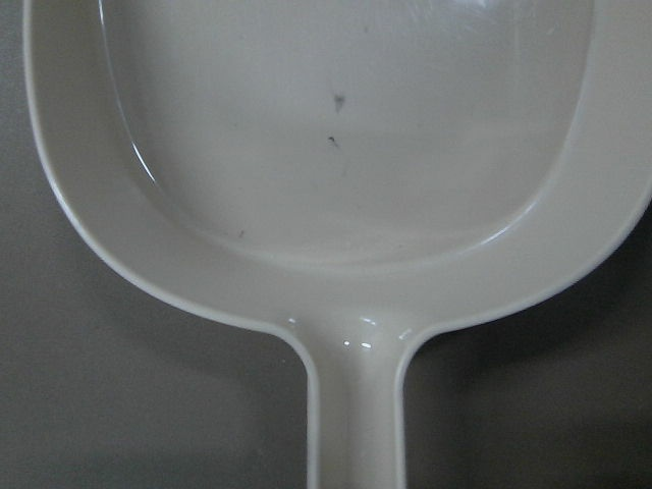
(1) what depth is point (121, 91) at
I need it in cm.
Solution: 20.1 cm.
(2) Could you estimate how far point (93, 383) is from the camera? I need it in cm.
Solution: 20.8 cm.
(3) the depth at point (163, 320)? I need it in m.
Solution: 0.206 m.
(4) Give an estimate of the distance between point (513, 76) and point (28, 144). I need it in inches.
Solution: 8.1 in.
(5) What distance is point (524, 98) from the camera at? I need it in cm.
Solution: 19.6 cm.
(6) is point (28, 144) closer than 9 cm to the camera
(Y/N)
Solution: N.
